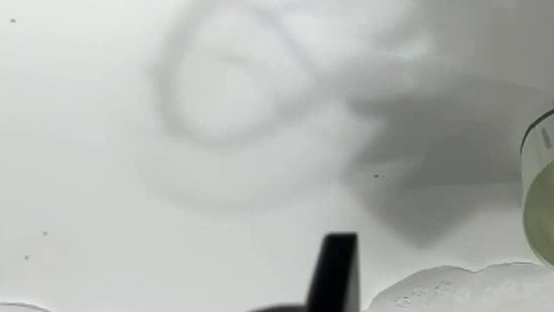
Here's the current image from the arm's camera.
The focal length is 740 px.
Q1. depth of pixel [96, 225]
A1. roughly 21.6 inches

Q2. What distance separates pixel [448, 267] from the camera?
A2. roughly 20.6 inches

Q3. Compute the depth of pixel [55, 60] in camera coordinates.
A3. roughly 19.8 inches

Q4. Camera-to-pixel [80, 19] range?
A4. roughly 19.3 inches

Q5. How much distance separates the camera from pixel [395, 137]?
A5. roughly 19.2 inches

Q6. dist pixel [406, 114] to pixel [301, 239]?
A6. roughly 4.8 inches

